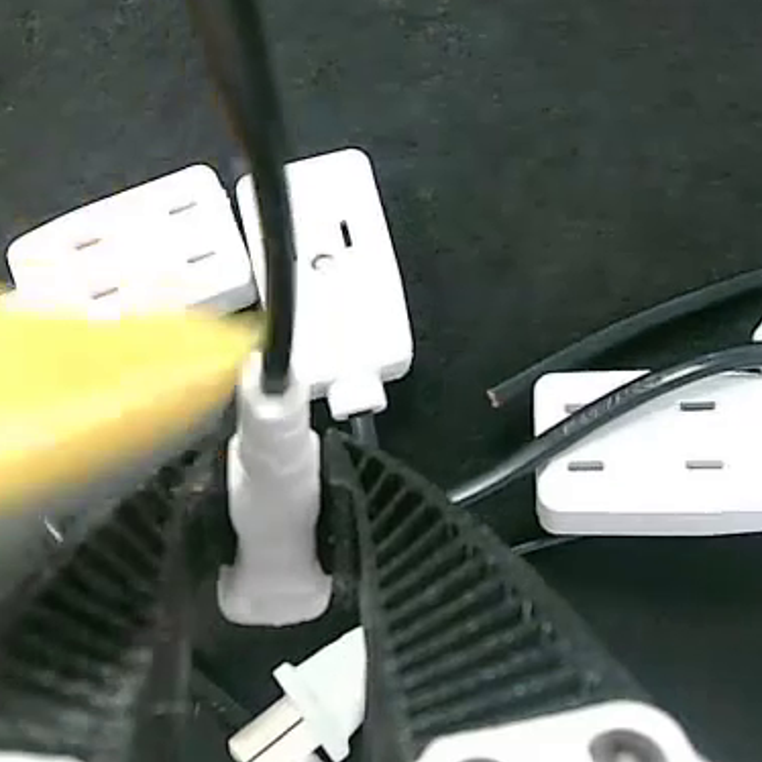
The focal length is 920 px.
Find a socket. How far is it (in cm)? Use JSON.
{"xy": [333, 261], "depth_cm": 18.5}
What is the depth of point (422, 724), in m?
0.084
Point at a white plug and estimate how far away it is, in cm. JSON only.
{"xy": [271, 547], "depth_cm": 12.8}
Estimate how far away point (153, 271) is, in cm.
19.0
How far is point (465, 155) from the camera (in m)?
0.211
